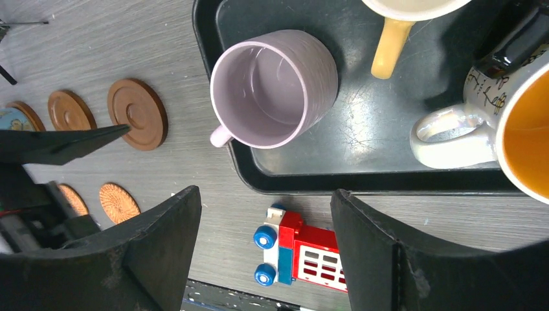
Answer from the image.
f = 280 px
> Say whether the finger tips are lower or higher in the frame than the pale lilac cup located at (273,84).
lower
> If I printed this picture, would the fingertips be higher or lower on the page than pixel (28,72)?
lower
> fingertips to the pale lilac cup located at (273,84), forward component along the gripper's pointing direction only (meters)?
0.175 meters
